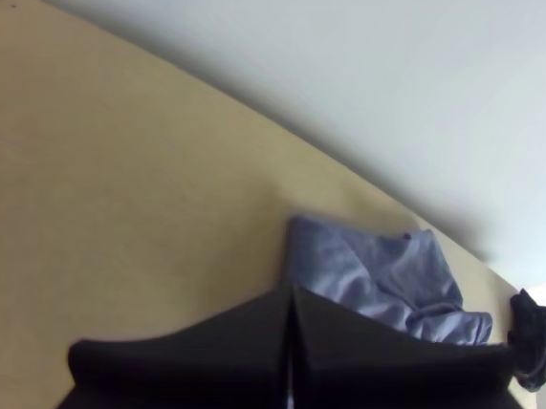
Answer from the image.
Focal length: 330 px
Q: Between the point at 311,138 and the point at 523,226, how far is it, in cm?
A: approximately 58.4 cm
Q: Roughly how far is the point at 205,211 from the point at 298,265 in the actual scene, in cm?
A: approximately 9.2 cm
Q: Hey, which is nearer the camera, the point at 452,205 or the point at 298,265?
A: the point at 298,265
